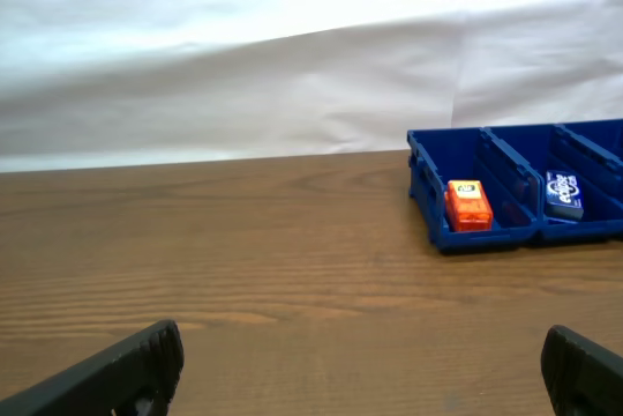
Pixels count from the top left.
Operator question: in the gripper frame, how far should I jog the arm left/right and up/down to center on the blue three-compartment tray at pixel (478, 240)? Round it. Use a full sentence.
The sideways and vertical offset from the gripper's axis to the blue three-compartment tray at pixel (478, 240) is 4 inches to the right and 5 inches down.
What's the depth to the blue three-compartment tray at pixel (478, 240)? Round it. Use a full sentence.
From where the picture was taken, the blue three-compartment tray is about 15 inches away.
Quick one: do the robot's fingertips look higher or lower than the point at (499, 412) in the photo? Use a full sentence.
In the photo, the robot's fingertips appear higher than the point at (499, 412).
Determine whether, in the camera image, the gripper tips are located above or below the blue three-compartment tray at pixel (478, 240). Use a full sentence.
In the camera image, the gripper tips are below the blue three-compartment tray at pixel (478, 240).
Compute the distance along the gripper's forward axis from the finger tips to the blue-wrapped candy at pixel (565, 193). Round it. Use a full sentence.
Looking down the gripper's axis, the fingertips are behind the blue-wrapped candy at pixel (565, 193) by 12 inches.
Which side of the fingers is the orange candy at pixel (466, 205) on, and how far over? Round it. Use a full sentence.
Lining my fingers up with the orange candy at pixel (466, 205) takes a sideways move of 4 inches to the right.
